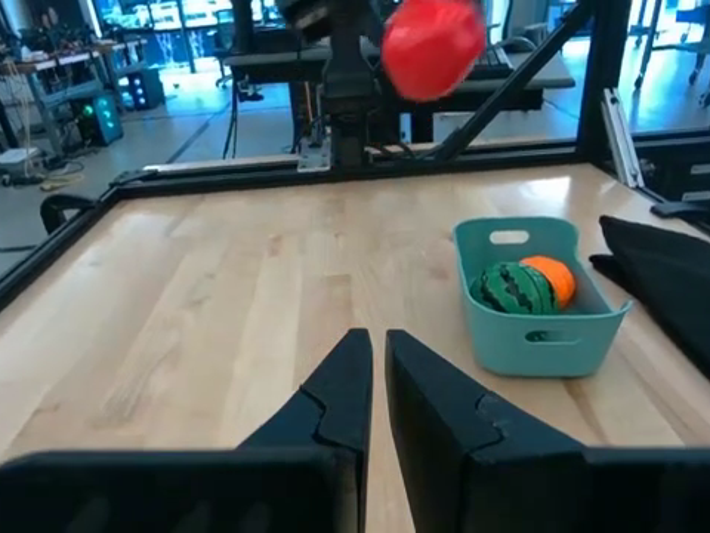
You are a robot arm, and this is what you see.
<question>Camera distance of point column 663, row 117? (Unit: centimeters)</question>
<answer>317.5</answer>
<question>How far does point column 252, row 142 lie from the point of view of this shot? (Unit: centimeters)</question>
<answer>318.9</answer>
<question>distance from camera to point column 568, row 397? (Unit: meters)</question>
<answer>0.315</answer>
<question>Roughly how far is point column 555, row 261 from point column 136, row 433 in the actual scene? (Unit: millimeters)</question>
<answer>345</answer>
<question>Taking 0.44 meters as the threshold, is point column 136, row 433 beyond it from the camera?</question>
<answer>No</answer>
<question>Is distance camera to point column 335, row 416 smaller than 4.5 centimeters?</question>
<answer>No</answer>
